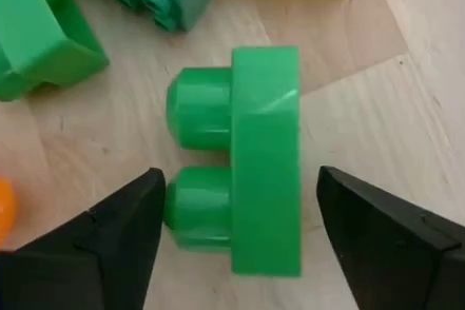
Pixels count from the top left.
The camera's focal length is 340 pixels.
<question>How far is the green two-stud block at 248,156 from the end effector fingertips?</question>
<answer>22 millimetres</answer>
